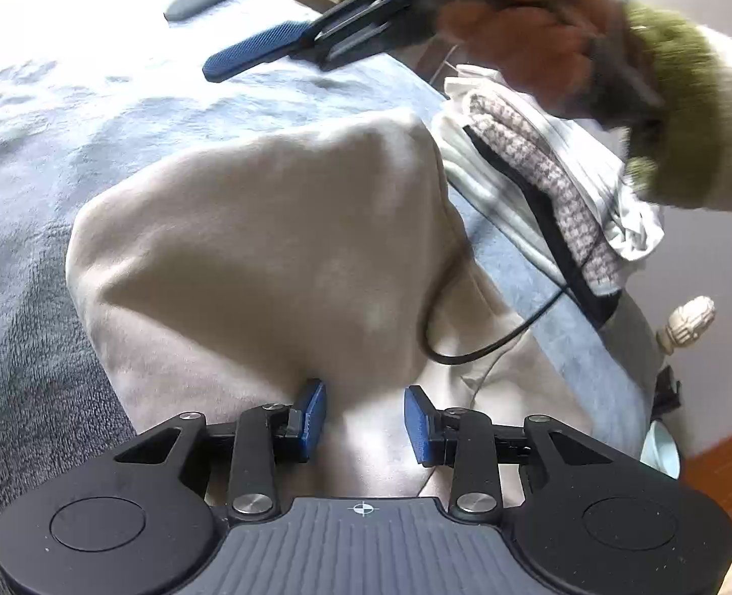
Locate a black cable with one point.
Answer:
(489, 347)

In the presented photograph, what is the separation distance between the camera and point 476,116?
0.382m

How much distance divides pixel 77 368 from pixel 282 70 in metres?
0.468

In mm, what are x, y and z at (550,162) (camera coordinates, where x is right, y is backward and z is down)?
(197, -354, -145)

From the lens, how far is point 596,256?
351mm

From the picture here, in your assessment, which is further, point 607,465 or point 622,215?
point 622,215

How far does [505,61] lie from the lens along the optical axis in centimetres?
13.5

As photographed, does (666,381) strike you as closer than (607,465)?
No

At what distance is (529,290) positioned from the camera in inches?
14.24

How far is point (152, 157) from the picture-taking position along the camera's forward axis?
23.7 cm

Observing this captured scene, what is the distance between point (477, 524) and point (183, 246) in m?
0.128

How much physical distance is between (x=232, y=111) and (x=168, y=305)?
27.7cm

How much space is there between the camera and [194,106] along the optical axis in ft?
0.994

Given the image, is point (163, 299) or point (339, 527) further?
point (163, 299)

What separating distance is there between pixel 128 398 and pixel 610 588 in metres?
0.148

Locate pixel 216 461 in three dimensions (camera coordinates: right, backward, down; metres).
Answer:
(-0.042, -0.093, 0.045)

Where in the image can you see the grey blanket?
(19, 276)

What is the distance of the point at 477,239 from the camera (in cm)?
36.7

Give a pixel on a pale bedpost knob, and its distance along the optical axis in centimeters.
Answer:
[686, 320], 55.4 centimeters

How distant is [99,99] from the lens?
248 mm

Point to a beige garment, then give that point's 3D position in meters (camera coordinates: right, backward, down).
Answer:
(262,235), at (-0.041, -0.148, -0.025)
